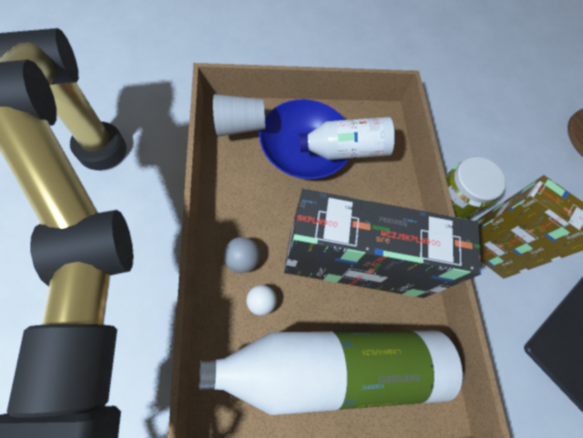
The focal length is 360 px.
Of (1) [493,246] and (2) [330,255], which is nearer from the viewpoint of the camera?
(2) [330,255]

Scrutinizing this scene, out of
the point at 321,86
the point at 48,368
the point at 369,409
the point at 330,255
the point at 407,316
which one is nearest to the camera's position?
the point at 48,368

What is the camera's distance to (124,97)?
651 millimetres

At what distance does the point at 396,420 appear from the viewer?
1.598ft

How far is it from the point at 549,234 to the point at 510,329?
0.178 metres

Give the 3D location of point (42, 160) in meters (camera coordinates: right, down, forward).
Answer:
(-0.219, -0.052, 0.313)

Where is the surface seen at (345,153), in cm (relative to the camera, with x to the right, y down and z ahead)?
(8.5, -10.2, 55.7)

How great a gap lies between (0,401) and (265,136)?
52.1cm

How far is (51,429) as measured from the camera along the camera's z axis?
0.844ft

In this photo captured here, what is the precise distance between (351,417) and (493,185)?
0.393m

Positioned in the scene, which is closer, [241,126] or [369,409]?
[369,409]

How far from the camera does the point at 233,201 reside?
589mm

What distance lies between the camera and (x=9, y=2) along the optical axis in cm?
71.2

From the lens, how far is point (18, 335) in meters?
0.485

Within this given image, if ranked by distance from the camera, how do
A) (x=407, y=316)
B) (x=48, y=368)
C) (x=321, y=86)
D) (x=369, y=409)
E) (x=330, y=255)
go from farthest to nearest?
(x=321, y=86) → (x=407, y=316) → (x=369, y=409) → (x=330, y=255) → (x=48, y=368)

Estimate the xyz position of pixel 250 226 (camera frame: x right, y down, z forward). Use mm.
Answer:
(-67, 13, 575)

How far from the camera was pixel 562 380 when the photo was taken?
0.520 meters

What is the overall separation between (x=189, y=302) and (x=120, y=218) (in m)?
0.195

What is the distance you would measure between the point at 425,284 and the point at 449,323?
0.106 metres

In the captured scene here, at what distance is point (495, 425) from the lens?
0.441 m

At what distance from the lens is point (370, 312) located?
54.0 cm

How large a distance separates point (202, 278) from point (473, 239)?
37.5 centimetres

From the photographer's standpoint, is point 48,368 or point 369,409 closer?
point 48,368
